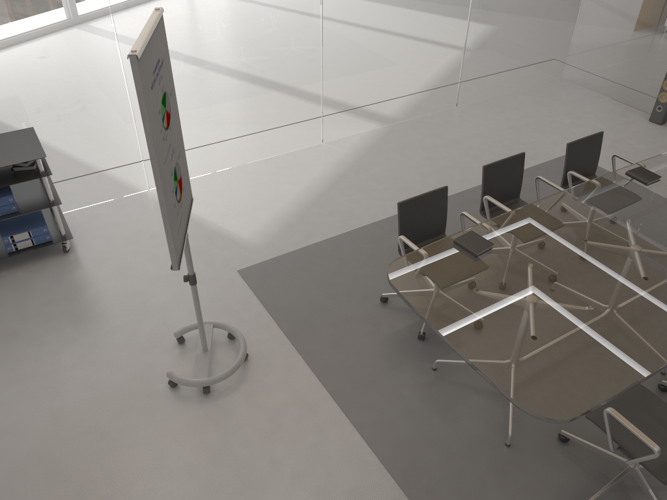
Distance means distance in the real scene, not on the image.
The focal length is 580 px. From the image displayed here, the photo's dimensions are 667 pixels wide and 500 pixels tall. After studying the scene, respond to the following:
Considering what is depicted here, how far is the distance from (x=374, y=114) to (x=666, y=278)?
376 cm

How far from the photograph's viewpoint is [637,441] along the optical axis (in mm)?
2783

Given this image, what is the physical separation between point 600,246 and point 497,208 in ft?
3.25

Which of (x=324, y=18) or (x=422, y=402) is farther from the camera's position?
(x=324, y=18)

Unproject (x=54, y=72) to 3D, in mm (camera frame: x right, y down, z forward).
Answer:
(-2144, -1363, 4437)

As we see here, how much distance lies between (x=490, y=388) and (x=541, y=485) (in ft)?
2.14

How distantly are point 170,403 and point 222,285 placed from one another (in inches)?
42.9

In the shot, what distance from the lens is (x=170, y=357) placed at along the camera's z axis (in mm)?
3748

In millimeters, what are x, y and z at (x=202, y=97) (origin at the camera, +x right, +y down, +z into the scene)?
(-1177, -1369, 5178)

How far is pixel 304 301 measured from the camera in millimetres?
4185

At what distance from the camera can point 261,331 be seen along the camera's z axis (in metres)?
3.95

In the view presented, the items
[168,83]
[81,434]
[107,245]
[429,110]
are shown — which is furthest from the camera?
[429,110]

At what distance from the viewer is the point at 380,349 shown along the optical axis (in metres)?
3.82

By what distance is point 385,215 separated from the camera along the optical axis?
5.09 metres

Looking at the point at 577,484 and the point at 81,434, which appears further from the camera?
the point at 81,434

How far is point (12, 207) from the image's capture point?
4222 millimetres

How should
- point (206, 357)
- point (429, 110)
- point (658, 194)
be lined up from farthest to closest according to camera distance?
point (429, 110) > point (658, 194) > point (206, 357)

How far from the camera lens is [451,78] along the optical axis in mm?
6667

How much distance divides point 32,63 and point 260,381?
9.65ft

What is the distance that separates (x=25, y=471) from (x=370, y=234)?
2.94 m

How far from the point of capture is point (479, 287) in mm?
3224

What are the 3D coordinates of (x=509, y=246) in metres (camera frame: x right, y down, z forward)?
(1.08, -0.02, 3.53)

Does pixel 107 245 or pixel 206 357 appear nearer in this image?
pixel 206 357
